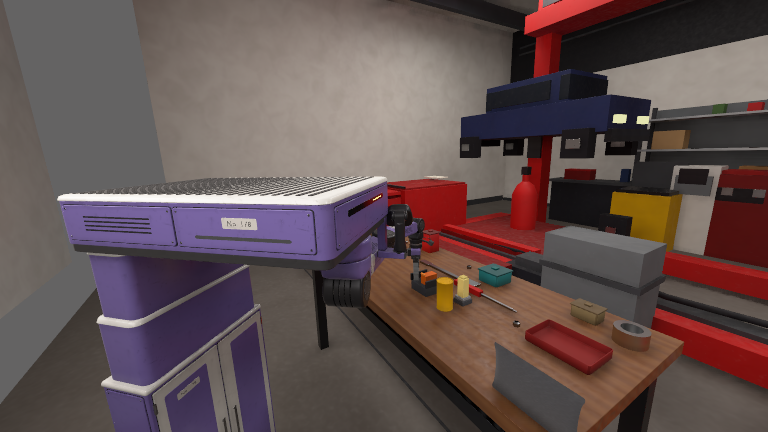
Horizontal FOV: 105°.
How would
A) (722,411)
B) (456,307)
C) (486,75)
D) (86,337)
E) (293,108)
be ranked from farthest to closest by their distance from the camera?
(486,75)
(293,108)
(86,337)
(722,411)
(456,307)

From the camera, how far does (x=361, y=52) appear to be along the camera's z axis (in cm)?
625.6

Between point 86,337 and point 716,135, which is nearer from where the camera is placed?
point 86,337

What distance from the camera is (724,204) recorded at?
13.199 ft

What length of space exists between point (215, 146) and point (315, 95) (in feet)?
6.877

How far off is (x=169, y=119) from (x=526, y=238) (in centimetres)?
578.0

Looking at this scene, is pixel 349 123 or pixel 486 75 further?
pixel 486 75

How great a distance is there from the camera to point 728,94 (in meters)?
5.134

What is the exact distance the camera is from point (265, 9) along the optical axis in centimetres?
525.0

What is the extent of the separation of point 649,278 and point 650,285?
2.05 inches

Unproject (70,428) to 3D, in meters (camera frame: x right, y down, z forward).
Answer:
(-1.905, 1.291, 1.816)

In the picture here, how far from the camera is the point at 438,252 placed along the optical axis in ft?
6.714

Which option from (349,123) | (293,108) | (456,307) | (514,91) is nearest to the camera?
(456,307)

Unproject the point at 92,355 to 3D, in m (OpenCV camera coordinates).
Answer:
(-2.427, 1.162, 2.489)

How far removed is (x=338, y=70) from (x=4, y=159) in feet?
16.232

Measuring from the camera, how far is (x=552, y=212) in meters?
6.589

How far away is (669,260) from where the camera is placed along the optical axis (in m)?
3.526

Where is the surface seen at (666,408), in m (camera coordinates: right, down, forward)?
(1.727, 1.177, 1.827)

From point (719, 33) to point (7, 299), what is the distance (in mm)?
10825

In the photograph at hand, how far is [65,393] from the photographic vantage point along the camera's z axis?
209.1 centimetres

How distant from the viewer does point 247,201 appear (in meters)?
0.609

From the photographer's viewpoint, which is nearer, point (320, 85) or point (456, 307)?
point (456, 307)

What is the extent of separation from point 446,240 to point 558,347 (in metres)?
3.441
